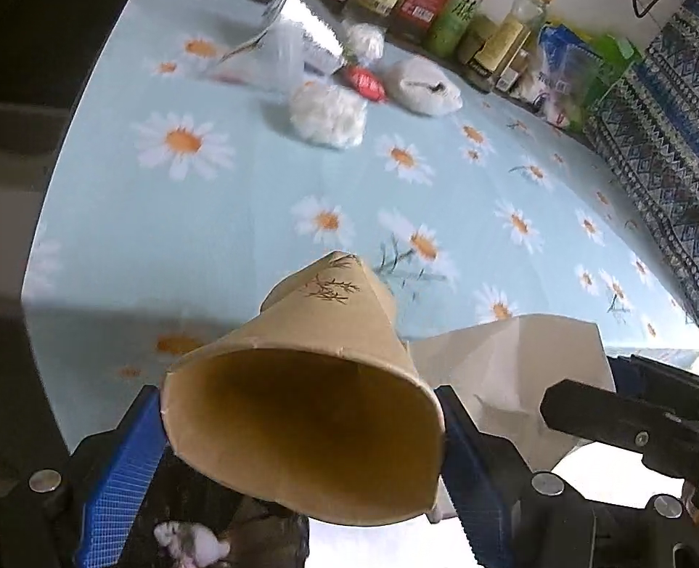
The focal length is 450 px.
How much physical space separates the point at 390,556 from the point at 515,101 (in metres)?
1.111

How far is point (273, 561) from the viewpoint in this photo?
1.556 feet

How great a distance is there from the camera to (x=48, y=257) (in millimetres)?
174

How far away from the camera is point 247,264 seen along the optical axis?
23.0 cm

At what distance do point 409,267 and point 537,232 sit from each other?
20.2 centimetres

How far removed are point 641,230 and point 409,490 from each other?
2.533 ft

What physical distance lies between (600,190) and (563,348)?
0.608m

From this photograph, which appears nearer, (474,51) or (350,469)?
(350,469)

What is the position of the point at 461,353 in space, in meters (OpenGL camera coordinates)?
(0.044, -0.027, -0.170)

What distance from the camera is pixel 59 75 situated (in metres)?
0.409

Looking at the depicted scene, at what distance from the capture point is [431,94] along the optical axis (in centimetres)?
40.7

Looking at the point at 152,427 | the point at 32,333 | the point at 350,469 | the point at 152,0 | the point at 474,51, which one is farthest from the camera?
the point at 474,51

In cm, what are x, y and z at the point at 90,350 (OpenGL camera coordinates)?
(-13.5, -3.6, -20.5)

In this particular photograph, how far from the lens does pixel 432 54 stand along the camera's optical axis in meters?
0.604

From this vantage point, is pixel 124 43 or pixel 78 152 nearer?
pixel 78 152

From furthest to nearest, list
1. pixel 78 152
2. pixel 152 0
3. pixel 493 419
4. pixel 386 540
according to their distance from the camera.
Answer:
1. pixel 386 540
2. pixel 152 0
3. pixel 78 152
4. pixel 493 419

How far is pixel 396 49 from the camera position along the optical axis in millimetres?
539

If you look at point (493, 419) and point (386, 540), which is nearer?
point (493, 419)

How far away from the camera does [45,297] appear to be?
16.5 cm

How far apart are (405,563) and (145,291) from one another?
117.9cm

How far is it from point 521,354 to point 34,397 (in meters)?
0.339

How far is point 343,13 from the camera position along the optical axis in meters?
0.525

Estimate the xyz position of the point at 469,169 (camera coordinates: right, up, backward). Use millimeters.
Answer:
(119, 111, -420)
